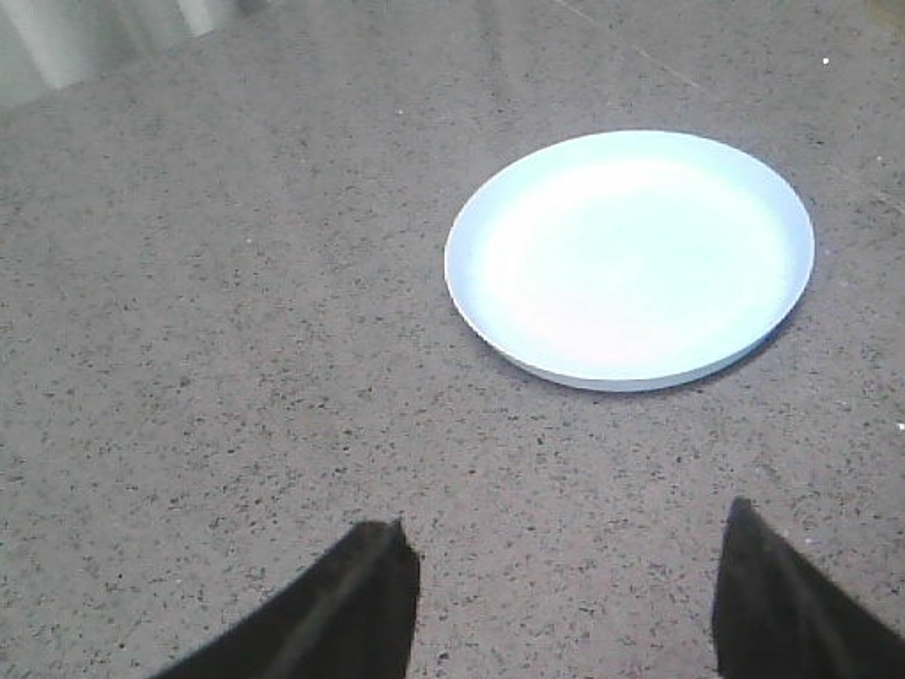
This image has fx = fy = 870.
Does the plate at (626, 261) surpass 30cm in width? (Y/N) N.
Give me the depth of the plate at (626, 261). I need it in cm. 45.0cm.
